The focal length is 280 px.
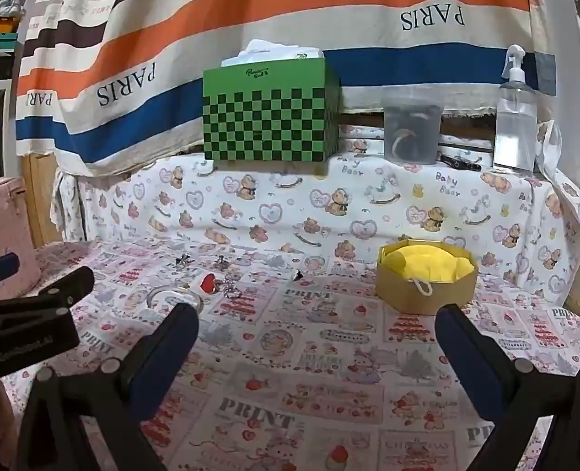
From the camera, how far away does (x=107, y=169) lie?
1.445 ft

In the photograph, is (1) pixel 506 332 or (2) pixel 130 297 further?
(2) pixel 130 297

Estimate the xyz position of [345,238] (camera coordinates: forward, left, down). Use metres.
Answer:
(0.382, -0.076, 0.004)

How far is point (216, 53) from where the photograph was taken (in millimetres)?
374

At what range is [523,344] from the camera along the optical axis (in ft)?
0.626

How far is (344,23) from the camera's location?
0.341 m

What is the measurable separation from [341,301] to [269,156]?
0.199 meters

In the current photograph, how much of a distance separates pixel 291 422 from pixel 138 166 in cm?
46.6

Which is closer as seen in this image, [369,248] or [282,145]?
[282,145]

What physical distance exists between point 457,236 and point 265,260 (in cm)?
27.1

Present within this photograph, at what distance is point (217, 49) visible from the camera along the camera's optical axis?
0.372m

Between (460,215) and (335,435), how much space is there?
30.2 centimetres

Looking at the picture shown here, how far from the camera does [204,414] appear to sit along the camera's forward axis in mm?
160

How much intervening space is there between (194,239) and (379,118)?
375 millimetres

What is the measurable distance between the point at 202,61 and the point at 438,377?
50.6 cm

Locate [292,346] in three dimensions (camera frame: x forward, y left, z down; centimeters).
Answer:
(23.1, -0.1, 9.6)

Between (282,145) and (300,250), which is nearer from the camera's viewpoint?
(282,145)

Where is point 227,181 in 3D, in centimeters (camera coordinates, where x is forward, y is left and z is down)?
(40.1, 9.3, -7.9)

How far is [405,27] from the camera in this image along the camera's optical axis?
33.1 cm

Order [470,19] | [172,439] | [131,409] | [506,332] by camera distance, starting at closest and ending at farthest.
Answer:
[131,409] → [172,439] → [506,332] → [470,19]

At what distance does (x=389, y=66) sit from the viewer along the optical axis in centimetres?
36.5

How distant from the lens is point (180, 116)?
1.336ft

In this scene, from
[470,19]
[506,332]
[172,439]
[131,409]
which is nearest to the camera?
[131,409]
